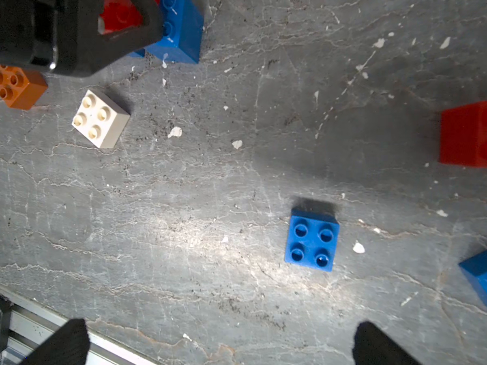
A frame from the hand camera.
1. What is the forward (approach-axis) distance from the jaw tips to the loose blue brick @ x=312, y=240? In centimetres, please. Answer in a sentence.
In the gripper's forward direction, the gap from the tips to the loose blue brick @ x=312, y=240 measures 8.4 cm.
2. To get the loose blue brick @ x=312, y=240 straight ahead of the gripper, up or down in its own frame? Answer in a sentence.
In the tool frame, the vertical direction toward the loose blue brick @ x=312, y=240 is down.
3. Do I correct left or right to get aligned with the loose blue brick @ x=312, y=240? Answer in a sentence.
For alignment with the loose blue brick @ x=312, y=240, the direction of travel is right.
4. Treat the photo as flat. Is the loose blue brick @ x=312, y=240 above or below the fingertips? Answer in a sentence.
The loose blue brick @ x=312, y=240 appears above the fingertips in the photo.
